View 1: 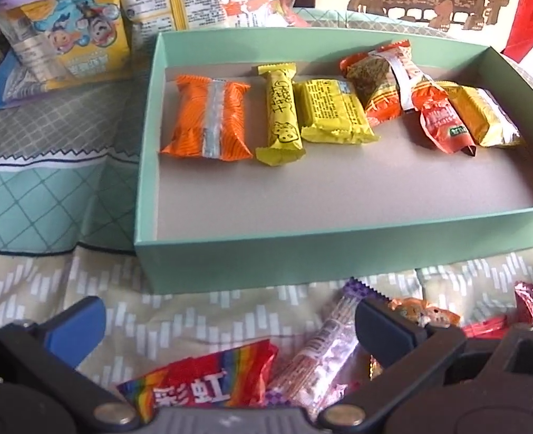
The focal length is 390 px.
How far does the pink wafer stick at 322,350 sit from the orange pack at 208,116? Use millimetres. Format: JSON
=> {"value_mm": 198}
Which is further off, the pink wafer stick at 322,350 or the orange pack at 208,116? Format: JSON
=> {"value": "orange pack"}
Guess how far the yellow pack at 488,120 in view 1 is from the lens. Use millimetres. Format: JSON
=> {"value_mm": 339}
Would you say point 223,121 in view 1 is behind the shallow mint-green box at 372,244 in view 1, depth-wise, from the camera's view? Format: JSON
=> {"value": true}
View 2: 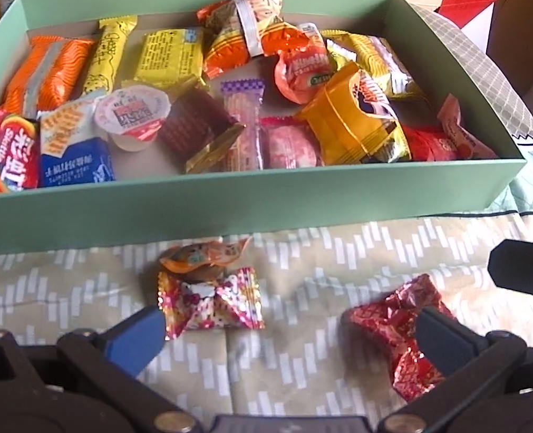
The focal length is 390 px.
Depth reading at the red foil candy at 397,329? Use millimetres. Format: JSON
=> {"value_mm": 196}
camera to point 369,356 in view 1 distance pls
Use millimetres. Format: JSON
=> {"value_mm": 221}
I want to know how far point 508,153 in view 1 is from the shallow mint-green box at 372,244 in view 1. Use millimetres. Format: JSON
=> {"value_mm": 238}
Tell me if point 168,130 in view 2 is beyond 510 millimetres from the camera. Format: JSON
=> {"value": false}
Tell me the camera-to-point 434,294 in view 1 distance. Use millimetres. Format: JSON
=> {"value_mm": 251}
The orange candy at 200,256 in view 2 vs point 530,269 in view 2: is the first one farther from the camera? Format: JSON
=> {"value": true}
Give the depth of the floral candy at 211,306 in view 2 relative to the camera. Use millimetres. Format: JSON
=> {"value_mm": 197}
